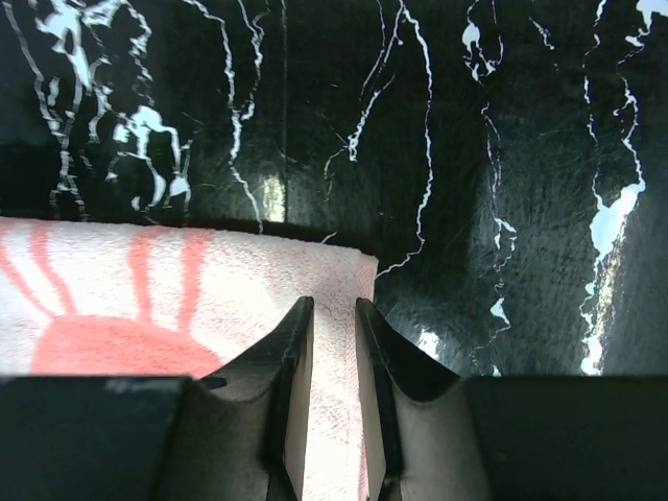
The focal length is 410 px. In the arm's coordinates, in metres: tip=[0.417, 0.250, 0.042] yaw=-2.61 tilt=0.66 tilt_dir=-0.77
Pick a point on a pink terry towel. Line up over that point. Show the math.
Pink terry towel: pixel (100, 297)
Spot straight below the gripper: (344, 290)
Offset right in the picture ~ -0.114 m
Offset up in the picture ~ -0.008 m
Picture right, in the arm's axes = (cos(yaw), sin(yaw)) = (cos(-2.61), sin(-2.61)) = (-0.862, -0.507)
Picture up, in the arm's axes = (-sin(yaw), cos(yaw)) = (0.507, -0.862)
Move = offset right * picture right + offset up * picture up = -0.114 * (-0.862, -0.507) + (-0.008) * (0.507, -0.862) = (0.094, 0.065) m
Goal = tip + move = (0.417, 0.250) + (0.094, 0.065) = (0.511, 0.315) m
Length of the move = sqrt(0.094**2 + 0.065**2) = 0.114 m
Lined up before the move (within 0.02 m)? 0.114 >= 0.02, so no
